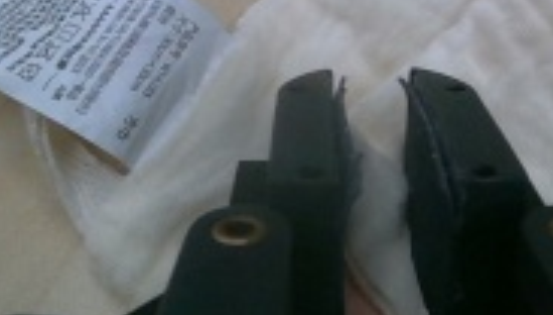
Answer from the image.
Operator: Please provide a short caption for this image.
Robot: Dark gripper above white fabric
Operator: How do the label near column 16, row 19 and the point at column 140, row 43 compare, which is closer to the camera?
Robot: the point at column 140, row 43
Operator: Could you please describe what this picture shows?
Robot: The two dark jaws of a gripper are positioned over a soft white fabric item, with a printed white label visible at the upper left.
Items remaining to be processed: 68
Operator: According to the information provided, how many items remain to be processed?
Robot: There are 68 items remaining to be processed.
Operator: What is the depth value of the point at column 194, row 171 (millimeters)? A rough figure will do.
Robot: 98 millimetres
